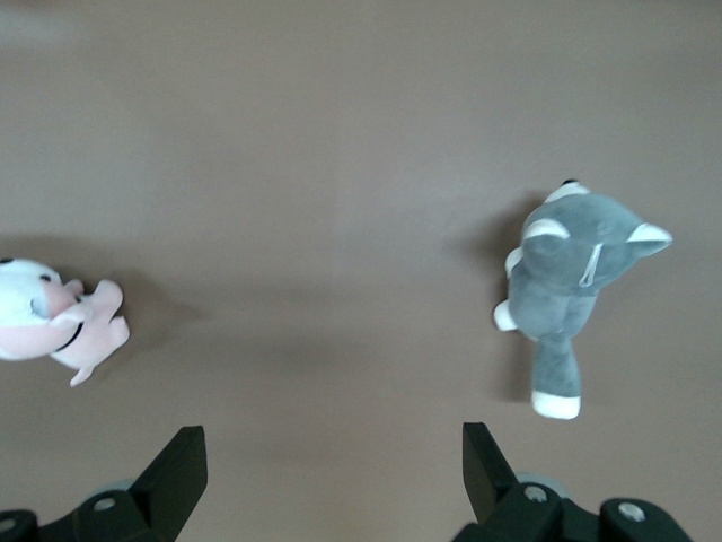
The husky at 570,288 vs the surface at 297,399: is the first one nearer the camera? yes
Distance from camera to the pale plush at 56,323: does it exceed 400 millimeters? yes
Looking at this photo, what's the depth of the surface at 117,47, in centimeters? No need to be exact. The surface at 117,47 sits about 60 centimeters away.
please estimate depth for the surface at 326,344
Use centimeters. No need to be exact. About 62 centimeters from the camera.
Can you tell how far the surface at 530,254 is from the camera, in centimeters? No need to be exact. 47 centimeters from the camera.
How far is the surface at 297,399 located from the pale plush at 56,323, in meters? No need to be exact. Looks like 0.31 meters.
